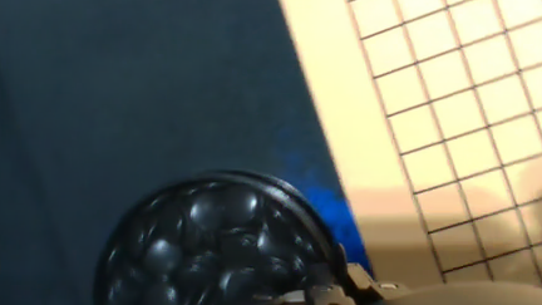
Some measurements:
> What distance is pixel (516,94) from the camera at? Answer in cm. Digits only.
31.0
> How far away does pixel (487,216) sit from the point where this was shot? Answer in cm. Digits only.
31.5
> How long would a straight line from pixel (50,177) to pixel (172,239) be? Answer in cm. Digits only.
10.4
> Tell me the distance between the camera and pixel (172,239). Answer in cm. Digits only.
29.7
> What is the depth value of pixel (50,177)? Answer in cm. Digits only.
34.8
